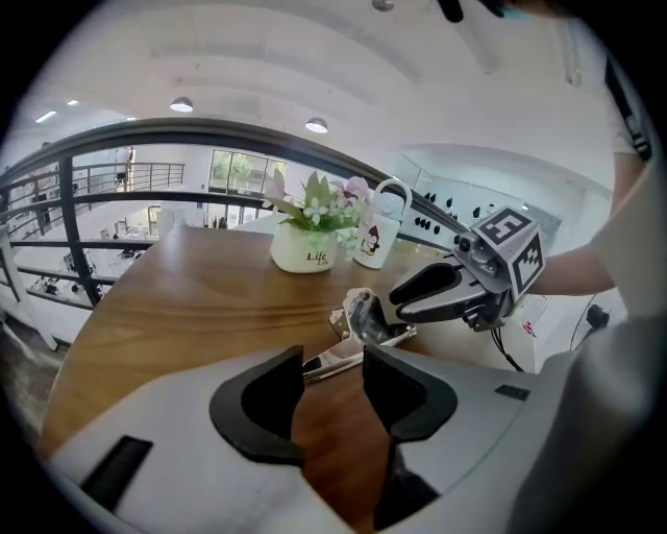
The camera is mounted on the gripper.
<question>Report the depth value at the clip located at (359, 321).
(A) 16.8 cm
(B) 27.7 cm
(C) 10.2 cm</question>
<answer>(A)</answer>
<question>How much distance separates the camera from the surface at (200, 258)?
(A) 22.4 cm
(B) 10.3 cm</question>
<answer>(A)</answer>
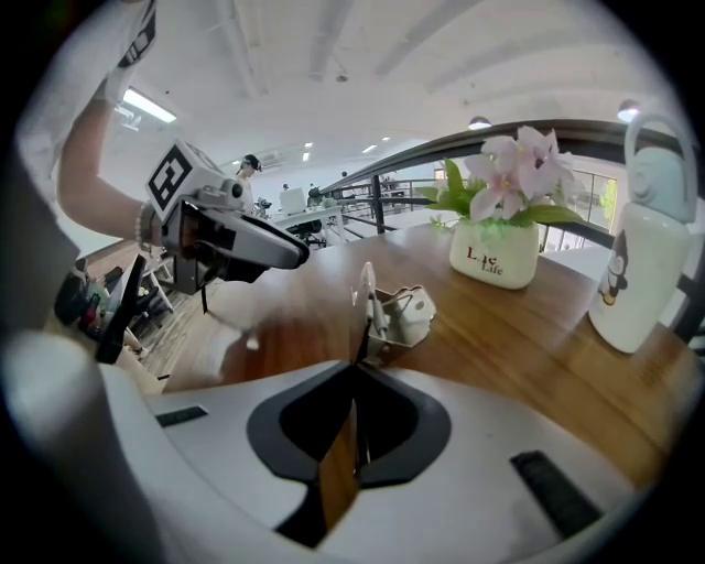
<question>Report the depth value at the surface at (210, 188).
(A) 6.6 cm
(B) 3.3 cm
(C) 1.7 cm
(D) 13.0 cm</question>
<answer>(D)</answer>
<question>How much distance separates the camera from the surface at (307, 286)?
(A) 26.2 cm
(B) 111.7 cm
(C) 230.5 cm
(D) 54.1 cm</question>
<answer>(A)</answer>
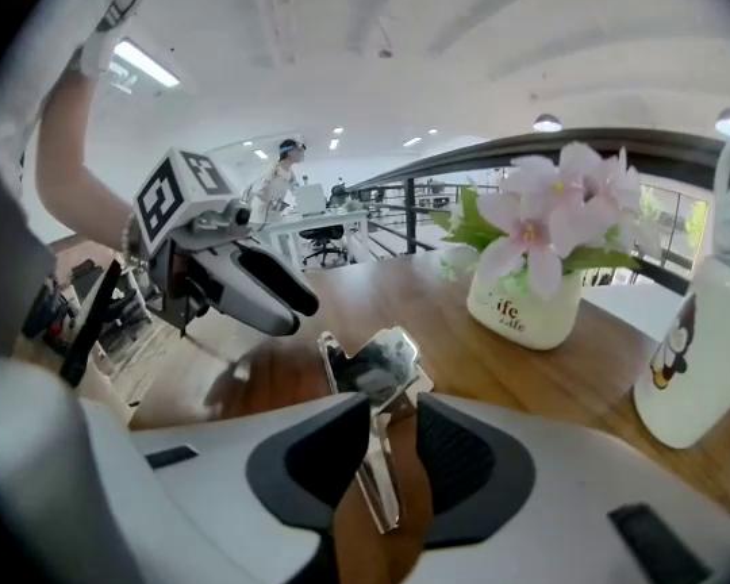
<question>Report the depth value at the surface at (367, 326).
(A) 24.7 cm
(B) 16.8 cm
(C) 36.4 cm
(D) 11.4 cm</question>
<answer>(A)</answer>
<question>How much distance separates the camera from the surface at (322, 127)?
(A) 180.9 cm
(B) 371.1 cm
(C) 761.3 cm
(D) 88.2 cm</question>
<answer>(B)</answer>
